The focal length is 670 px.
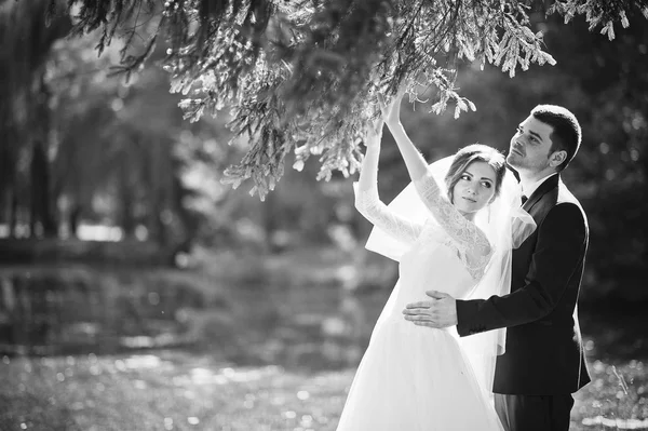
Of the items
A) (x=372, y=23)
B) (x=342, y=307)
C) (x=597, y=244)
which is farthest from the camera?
(x=342, y=307)

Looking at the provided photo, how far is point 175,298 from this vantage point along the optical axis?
20.5m

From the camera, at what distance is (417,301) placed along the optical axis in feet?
12.7

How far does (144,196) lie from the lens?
3128cm

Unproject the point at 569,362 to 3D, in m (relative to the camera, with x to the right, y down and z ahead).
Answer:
(1.35, 0.80, 3.70)

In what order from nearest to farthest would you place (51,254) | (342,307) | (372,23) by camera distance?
(372,23), (342,307), (51,254)

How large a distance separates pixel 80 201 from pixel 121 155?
112 inches

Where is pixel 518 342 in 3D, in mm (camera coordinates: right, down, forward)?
(1087, 711, 3764)

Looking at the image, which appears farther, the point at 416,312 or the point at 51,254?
the point at 51,254

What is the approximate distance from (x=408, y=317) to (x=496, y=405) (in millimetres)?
818

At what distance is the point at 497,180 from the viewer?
402 cm

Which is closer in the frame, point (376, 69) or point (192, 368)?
point (376, 69)

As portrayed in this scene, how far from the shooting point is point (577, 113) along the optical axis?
544 inches

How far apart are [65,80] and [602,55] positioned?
76.4ft

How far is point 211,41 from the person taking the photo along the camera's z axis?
12.3ft

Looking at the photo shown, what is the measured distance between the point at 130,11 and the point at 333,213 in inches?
1288

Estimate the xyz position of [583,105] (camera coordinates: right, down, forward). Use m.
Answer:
(5.23, -2.22, 13.59)

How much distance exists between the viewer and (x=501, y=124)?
15.4m

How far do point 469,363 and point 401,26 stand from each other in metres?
2.15

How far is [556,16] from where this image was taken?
12.9m

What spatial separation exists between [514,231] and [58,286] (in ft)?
64.8

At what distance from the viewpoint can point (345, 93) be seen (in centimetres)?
341

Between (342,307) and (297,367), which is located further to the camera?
(342,307)
